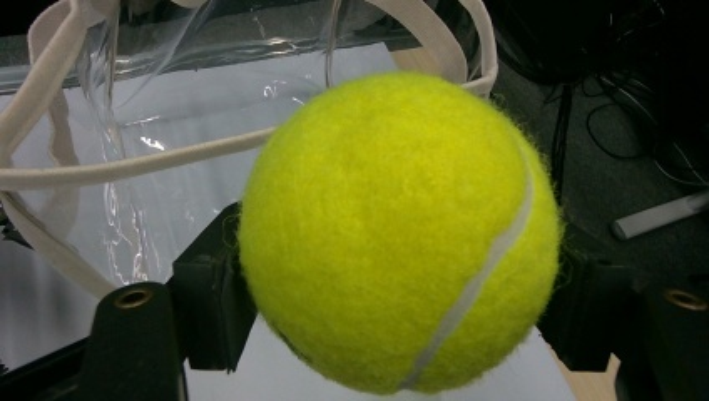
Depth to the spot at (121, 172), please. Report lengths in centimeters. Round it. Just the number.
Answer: 13
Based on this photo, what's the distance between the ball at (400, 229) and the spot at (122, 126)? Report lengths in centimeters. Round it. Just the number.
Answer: 41
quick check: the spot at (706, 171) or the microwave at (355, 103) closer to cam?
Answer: microwave not found
